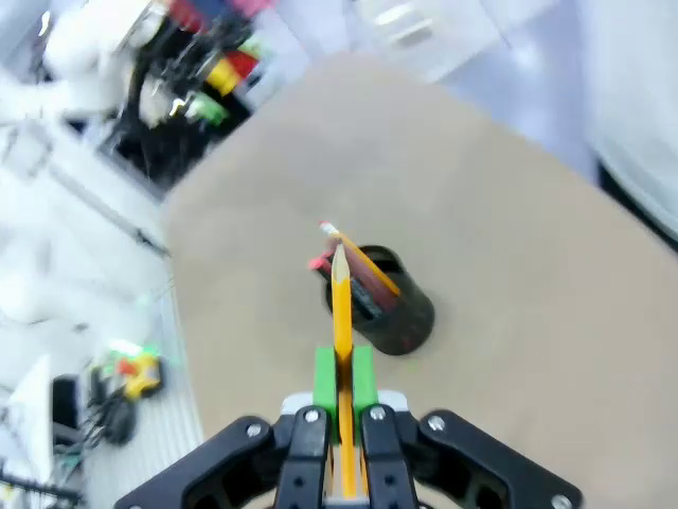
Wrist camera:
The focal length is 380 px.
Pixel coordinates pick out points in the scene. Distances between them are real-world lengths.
Distance (the spot at pixel (450,135), the spot at pixel (329,89)): 34.2 centimeters
lens-to-spot at pixel (450,135) distance: 52.6 centimeters
the spot at pixel (39,463) depth value: 71.2 centimeters
farther item, the spot at pixel (402,110) vs the spot at pixel (329,89): The spot at pixel (329,89)
the spot at pixel (369,41) depth (from camera): 269.9 centimeters
